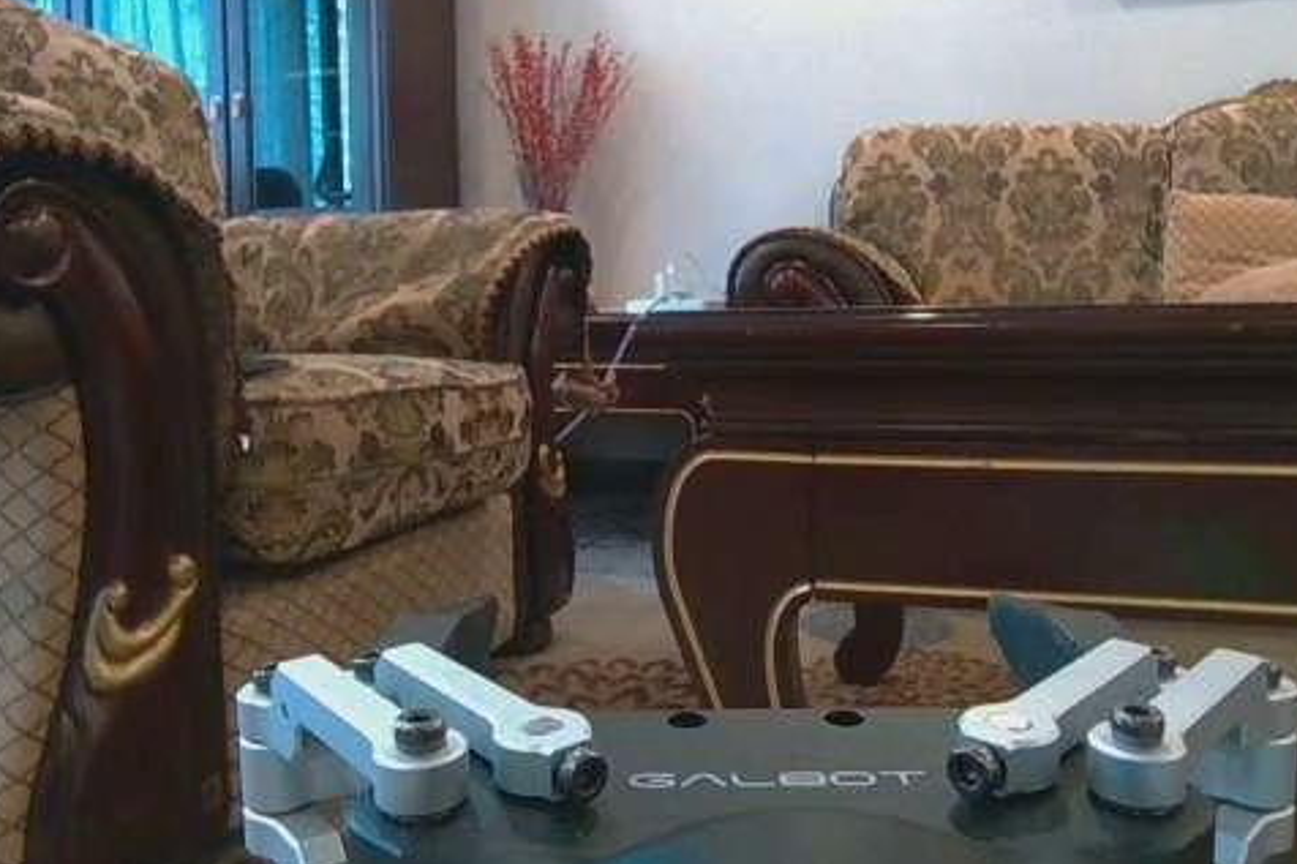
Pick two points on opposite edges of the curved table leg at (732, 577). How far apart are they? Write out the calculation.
Physical size ~ 10.9 cm
Edges: (660, 577), (807, 577)
Size in pixels = 807 - 660 = 147 px
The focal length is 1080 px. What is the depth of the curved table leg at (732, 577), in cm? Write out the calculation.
Distance = focal length * physical size / size in pixels = 1080 * 10.9 / 147 = 80.1 cm
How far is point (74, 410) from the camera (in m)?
0.791
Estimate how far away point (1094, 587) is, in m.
0.716
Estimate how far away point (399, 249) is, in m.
1.577
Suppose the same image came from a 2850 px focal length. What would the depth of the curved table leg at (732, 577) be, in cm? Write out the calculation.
Distance = focal length * physical size / size in pixels = 2850 * 10.9 / 147 = 211.3 cm
